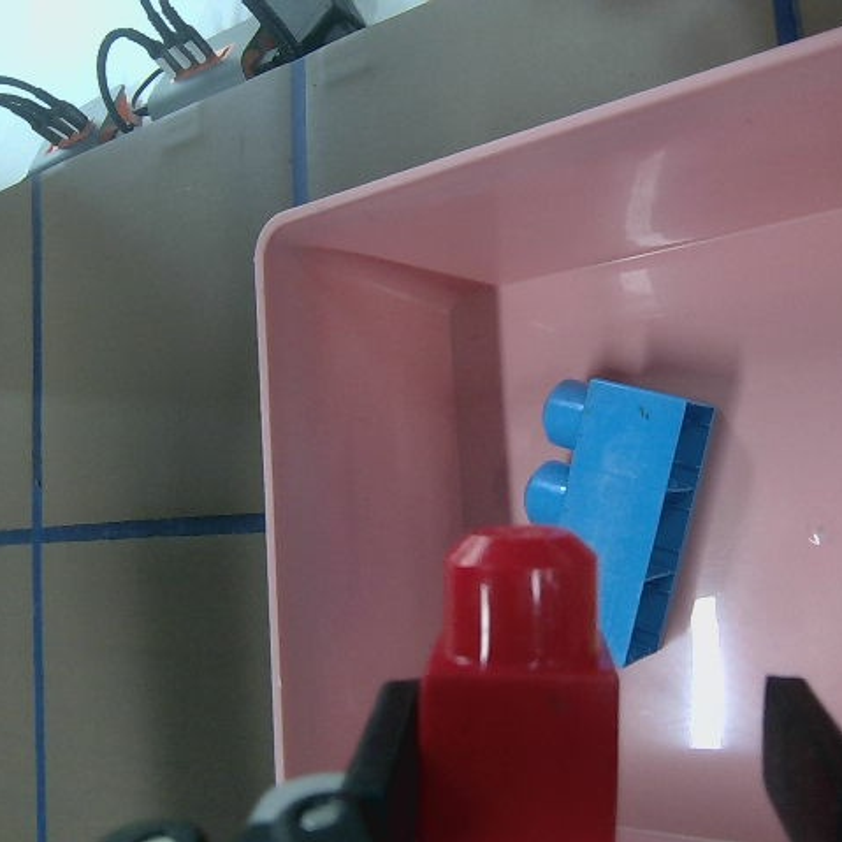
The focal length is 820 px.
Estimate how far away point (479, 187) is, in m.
0.243
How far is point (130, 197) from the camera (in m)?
0.479
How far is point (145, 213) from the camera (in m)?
0.472
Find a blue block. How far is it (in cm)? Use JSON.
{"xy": [626, 487], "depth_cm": 28.2}
